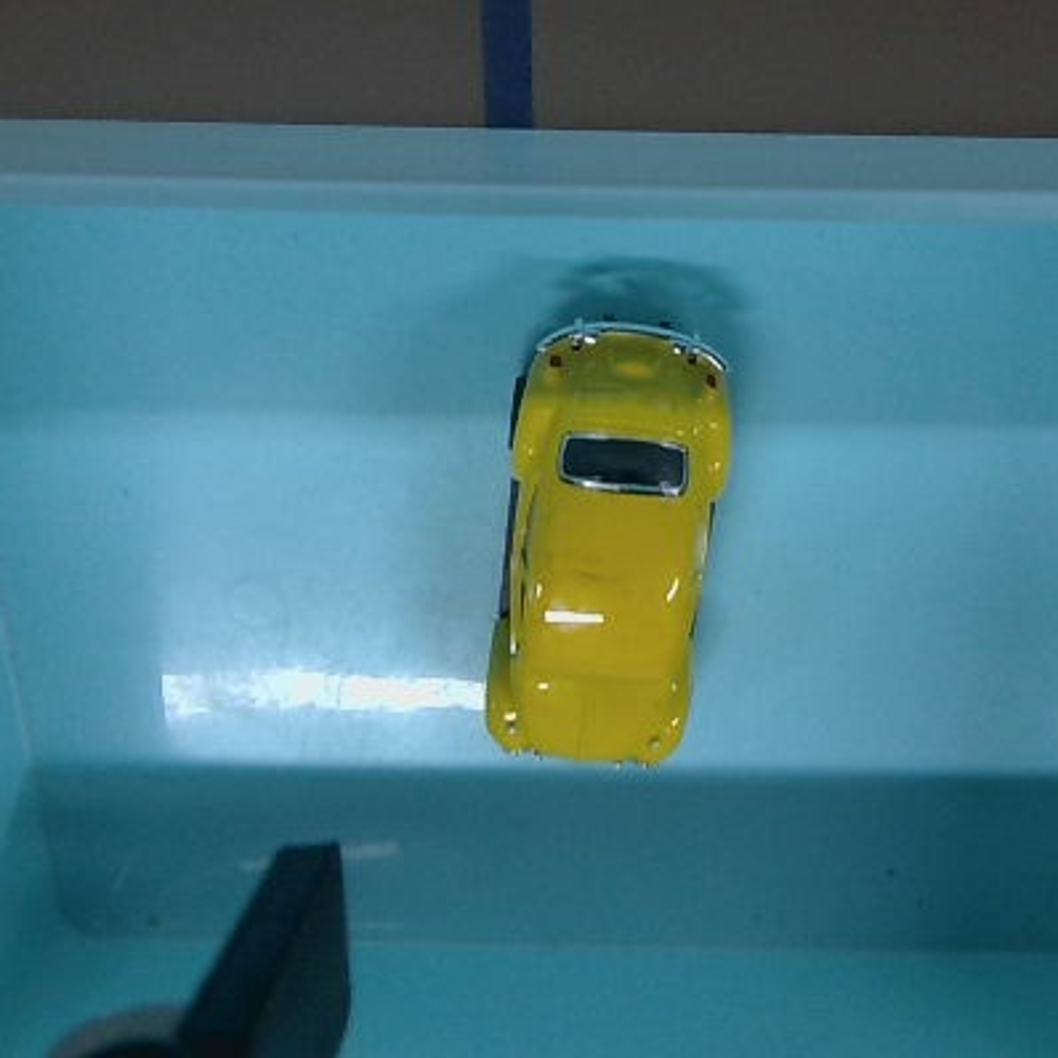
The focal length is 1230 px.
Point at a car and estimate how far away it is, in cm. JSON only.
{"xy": [620, 408], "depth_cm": 25.0}
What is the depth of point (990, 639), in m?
0.30
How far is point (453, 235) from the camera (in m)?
0.26
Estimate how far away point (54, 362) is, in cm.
27.3
